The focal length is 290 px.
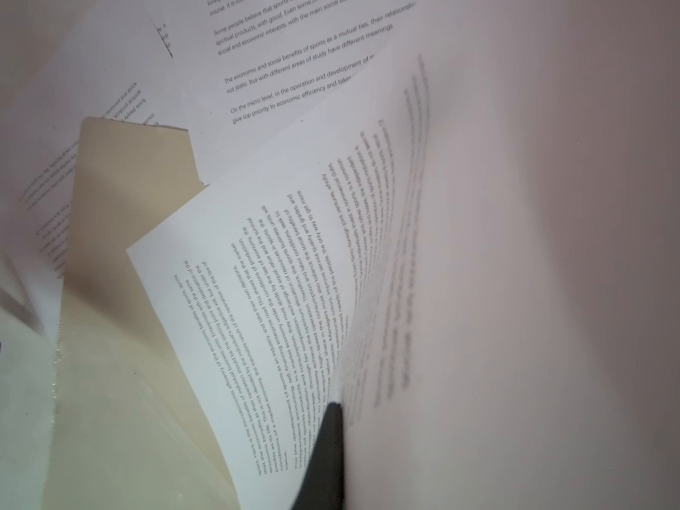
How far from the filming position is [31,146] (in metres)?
0.23

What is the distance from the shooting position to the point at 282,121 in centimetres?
18.9

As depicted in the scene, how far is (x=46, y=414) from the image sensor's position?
24.9 cm

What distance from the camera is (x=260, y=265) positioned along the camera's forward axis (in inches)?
7.78

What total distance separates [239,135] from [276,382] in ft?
0.53

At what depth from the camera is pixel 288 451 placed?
0.20m

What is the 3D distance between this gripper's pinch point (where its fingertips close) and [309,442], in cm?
12.8

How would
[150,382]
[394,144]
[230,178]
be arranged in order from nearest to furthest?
[394,144] < [230,178] < [150,382]

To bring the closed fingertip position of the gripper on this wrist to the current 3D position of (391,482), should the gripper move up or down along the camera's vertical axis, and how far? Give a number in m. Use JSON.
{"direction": "down", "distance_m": 0.031}

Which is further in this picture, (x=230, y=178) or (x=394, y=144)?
(x=230, y=178)

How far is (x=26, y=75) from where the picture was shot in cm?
23.1

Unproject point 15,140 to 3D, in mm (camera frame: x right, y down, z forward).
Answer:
(-270, -90, 237)

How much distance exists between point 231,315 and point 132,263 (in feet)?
0.29

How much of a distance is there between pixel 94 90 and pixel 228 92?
0.12m

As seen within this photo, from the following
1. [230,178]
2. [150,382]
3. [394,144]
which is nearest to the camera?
[394,144]

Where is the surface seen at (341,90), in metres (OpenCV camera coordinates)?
(0.001, -0.097, 0.179)

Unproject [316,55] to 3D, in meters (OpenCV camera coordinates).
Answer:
(-0.015, -0.119, 0.182)

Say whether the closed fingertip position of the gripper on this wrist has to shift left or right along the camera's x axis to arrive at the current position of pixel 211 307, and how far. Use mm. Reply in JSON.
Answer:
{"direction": "left", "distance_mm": 92}

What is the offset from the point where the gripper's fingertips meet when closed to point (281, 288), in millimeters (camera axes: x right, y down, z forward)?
(-39, -29, 101)

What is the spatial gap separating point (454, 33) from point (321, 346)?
196 millimetres

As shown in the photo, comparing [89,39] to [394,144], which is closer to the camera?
[394,144]

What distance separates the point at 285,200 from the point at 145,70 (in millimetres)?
141

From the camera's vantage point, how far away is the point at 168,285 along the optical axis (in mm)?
214

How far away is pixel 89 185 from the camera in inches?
8.82

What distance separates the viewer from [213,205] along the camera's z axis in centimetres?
20.2

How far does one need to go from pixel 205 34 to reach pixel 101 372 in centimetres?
25.7
